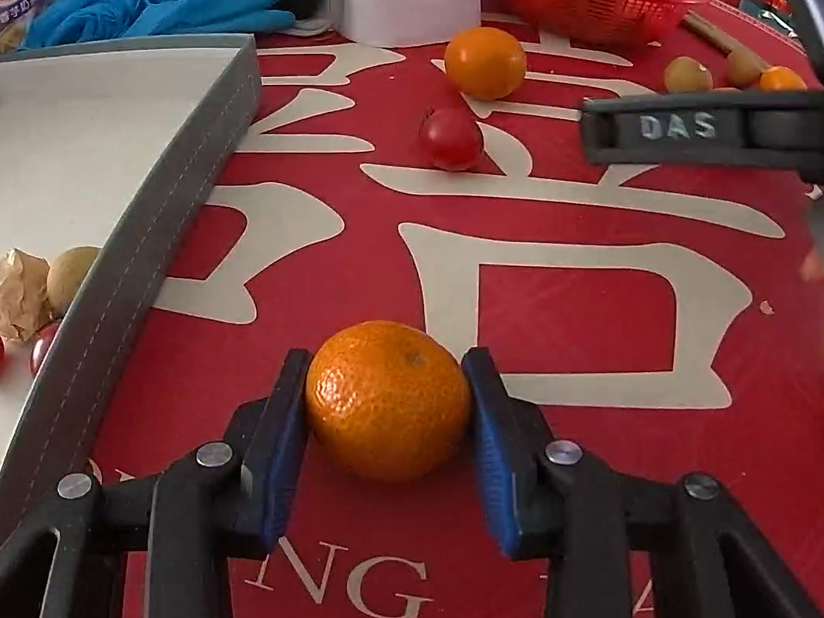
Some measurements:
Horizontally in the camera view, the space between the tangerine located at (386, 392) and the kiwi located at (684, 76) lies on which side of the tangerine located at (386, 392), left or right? right
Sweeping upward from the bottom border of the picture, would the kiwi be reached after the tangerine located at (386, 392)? yes
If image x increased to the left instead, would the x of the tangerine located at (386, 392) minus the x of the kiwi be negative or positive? positive
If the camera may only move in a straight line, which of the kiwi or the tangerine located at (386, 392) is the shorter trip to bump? the tangerine
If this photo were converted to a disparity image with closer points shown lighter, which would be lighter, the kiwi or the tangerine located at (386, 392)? the tangerine
